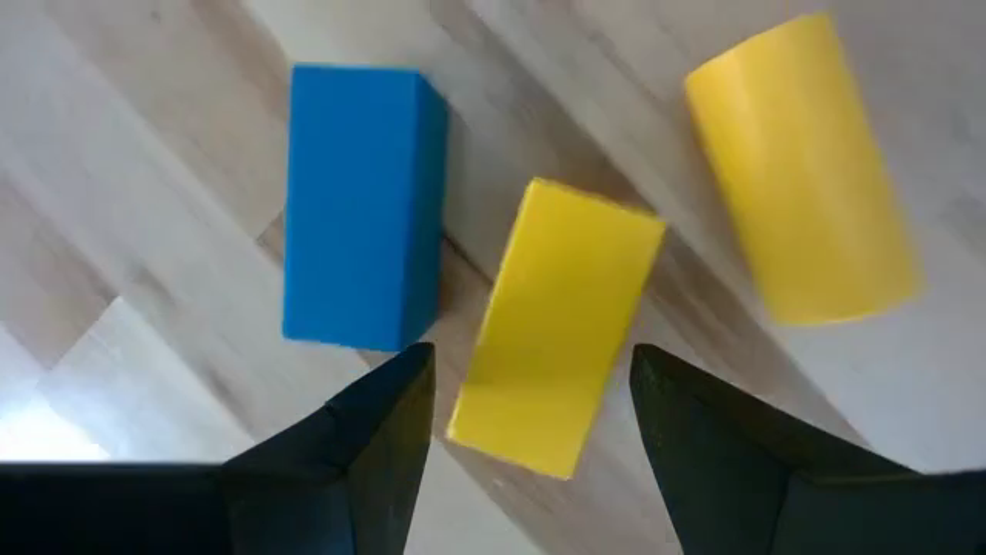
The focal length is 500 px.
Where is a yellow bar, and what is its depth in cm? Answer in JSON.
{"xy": [552, 322], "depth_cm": 10.4}
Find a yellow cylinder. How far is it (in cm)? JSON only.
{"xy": [801, 167], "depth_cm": 9.7}
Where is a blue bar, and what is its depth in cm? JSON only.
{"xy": [361, 227], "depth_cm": 10.6}
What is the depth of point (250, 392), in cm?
14.6
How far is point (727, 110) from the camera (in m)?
0.100
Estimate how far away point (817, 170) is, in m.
0.097
